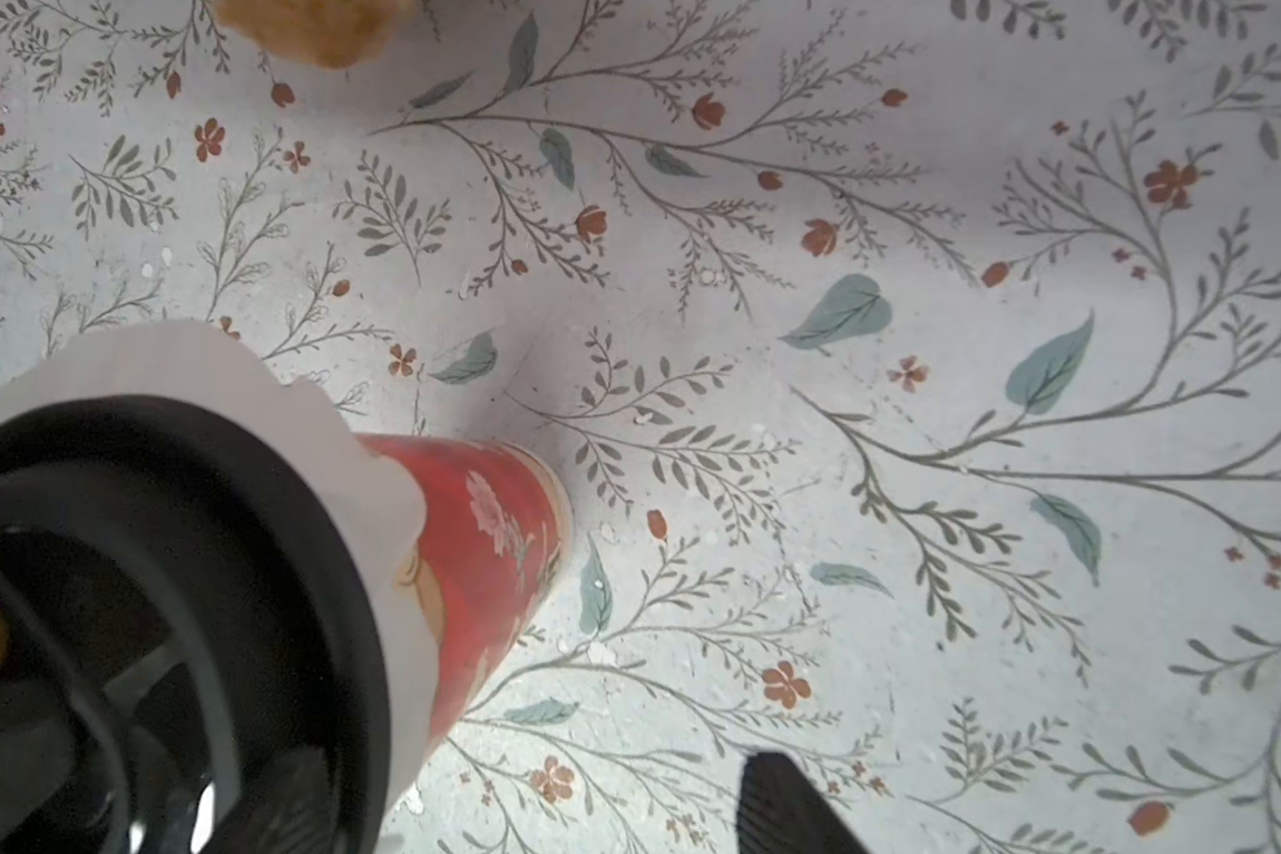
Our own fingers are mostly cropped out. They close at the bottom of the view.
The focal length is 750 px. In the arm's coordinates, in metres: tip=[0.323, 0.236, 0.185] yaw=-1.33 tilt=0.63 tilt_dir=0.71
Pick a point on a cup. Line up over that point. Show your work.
Cup: at (487, 551)
Going straight down, the gripper lands at: (691, 576)
Offset right in the image ≈ -0.039 m
Offset up in the image ≈ 0.018 m
Image right, in the arm's axes = (cos(yaw), sin(yaw)) = (cos(-1.33), sin(-1.33)) = (0.238, -0.971)
Image up, in the arm's axes = (-sin(yaw), cos(yaw)) = (0.971, 0.238)
Move = offset right × image right + offset up × image up = -0.039 × (0.238, -0.971) + 0.018 × (0.971, 0.238) = (0.008, 0.042) m
New position = tip + move = (0.323, 0.236) + (0.008, 0.042) = (0.331, 0.278) m
Distance to move = √(0.008² + 0.042²) = 0.043 m
Lined up to begin with (within 0.02 m)? 0.043 ≥ 0.02, so no
